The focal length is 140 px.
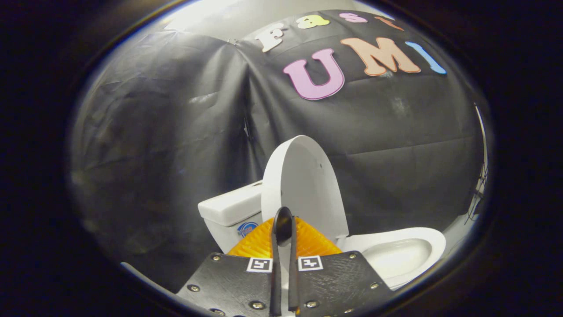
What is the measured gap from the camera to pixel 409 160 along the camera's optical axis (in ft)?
1.473

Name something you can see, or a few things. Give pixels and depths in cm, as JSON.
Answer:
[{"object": "tank", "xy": [231, 206], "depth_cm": 19.2}]

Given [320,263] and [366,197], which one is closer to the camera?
[320,263]

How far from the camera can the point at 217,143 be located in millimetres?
549

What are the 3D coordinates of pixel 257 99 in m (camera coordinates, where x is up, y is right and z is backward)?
(0.436, -0.164, -0.755)

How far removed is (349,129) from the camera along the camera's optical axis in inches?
23.55

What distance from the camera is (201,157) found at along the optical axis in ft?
1.640

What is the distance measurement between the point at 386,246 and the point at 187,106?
0.985 metres

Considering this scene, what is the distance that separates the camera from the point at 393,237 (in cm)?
30.7

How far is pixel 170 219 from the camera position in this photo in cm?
36.6

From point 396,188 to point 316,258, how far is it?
0.646 m

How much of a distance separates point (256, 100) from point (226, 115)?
0.814 ft

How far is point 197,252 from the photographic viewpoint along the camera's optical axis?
384 mm

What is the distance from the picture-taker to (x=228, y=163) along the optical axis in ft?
1.884

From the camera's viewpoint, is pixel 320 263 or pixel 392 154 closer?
pixel 320 263

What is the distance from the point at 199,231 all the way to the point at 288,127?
712mm

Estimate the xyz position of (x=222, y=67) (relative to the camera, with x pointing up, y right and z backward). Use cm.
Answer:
(67.9, -38.6, -62.1)
